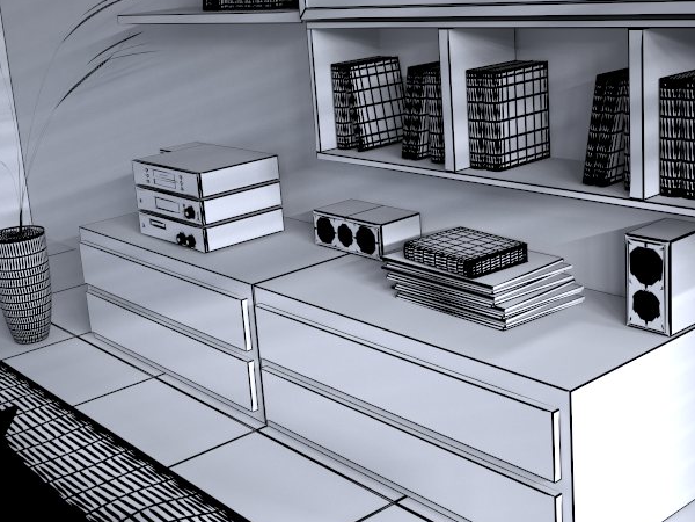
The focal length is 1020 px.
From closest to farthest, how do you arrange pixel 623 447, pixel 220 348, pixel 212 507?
pixel 212 507
pixel 623 447
pixel 220 348

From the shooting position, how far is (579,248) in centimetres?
277

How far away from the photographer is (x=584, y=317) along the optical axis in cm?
258

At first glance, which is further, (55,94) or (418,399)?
(55,94)

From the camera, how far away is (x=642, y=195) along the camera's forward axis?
2.25m

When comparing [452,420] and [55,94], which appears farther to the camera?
[55,94]

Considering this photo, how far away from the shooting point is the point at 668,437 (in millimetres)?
2471

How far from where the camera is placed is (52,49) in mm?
4908

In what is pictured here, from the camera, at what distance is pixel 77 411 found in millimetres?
2014

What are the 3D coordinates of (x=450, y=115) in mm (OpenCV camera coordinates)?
(262, -373, 2617)

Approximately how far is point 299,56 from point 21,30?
2310 millimetres

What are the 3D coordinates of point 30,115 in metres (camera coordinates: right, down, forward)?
(-1.68, -0.77, 5.29)

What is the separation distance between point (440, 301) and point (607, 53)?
75 centimetres

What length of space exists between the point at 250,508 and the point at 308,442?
354 millimetres

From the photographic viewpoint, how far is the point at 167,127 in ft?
13.9

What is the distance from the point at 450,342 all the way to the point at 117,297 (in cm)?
166

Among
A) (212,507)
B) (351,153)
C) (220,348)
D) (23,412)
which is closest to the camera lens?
(212,507)

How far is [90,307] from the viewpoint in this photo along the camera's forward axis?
388cm

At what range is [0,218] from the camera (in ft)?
18.0

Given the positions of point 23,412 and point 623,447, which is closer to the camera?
point 23,412

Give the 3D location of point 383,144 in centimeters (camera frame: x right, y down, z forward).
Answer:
(11, -35, 304)

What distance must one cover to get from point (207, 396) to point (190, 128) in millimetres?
1241

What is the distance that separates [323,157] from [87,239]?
121 cm
